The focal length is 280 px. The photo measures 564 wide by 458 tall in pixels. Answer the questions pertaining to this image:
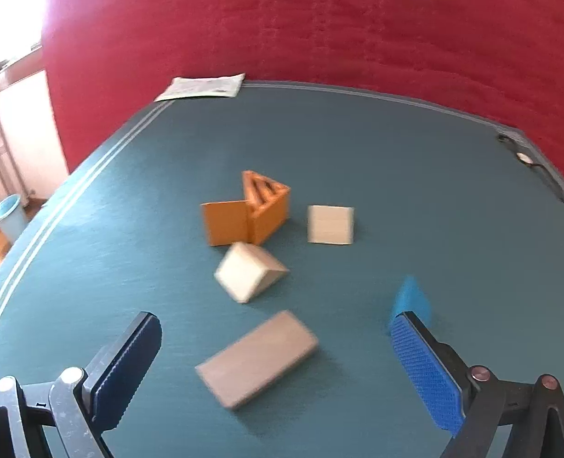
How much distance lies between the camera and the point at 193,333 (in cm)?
15.4

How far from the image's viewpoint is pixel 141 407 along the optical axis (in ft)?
0.388

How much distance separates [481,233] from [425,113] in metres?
0.293

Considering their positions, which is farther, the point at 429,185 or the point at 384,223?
the point at 429,185

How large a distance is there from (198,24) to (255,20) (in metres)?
0.112

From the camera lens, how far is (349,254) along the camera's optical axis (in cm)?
20.1

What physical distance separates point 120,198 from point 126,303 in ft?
0.400

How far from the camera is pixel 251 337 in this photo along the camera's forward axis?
14.0 centimetres

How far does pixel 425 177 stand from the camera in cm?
27.9

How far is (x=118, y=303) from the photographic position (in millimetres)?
163

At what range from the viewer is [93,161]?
0.293m

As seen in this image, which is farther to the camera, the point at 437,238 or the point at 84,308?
the point at 437,238

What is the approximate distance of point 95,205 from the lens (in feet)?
0.770

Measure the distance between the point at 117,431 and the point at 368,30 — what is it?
61.6cm

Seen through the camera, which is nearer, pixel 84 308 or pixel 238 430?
pixel 238 430

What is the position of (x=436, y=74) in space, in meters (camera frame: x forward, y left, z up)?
(0.438, -0.302, 0.303)

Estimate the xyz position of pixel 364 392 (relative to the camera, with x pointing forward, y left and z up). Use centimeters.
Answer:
(13.1, -4.5, -8.8)

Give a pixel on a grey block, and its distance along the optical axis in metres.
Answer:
[256, 359], 0.131 metres
